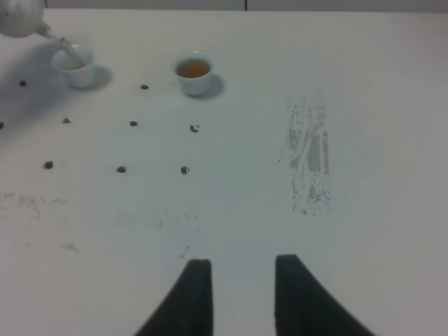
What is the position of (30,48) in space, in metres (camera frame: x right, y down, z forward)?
(-0.299, -0.192, 0.664)

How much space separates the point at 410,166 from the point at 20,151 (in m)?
0.455

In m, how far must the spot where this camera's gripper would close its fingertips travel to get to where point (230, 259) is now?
0.291

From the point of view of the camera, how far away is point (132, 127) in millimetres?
534

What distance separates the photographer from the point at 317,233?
41.8cm

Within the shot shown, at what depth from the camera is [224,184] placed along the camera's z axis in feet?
1.527

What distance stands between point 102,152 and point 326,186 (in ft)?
0.869

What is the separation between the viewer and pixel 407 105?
53.0 centimetres

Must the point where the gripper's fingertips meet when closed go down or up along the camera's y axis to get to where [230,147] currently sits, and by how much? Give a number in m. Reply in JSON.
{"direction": "up", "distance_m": 0.058}

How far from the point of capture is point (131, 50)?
64.6cm

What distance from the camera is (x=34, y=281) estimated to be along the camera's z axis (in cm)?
40.5

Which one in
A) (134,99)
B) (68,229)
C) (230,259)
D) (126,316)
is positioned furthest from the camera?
(134,99)

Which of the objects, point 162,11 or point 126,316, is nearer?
point 126,316

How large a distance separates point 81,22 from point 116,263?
46.4 cm

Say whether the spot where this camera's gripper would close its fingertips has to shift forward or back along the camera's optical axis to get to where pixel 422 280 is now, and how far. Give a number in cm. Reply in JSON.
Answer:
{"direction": "back", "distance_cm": 1.8}

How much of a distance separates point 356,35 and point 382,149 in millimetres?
236

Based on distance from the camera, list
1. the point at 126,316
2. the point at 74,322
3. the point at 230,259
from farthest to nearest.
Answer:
the point at 230,259 > the point at 126,316 > the point at 74,322

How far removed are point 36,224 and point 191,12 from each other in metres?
0.443

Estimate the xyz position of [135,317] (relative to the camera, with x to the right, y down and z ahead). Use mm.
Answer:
(-77, 129, 375)

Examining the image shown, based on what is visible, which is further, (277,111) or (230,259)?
(277,111)

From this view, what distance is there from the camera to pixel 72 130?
0.536 meters

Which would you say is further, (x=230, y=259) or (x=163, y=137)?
(x=163, y=137)

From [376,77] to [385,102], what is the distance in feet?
0.159

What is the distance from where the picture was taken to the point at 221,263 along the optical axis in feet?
1.323

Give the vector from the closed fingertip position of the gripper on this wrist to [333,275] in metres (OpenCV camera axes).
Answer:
(0.097, 0.065, 0.269)

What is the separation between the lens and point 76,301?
105mm

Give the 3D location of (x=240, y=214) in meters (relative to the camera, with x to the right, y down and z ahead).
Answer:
(0.019, 0.045, 0.439)
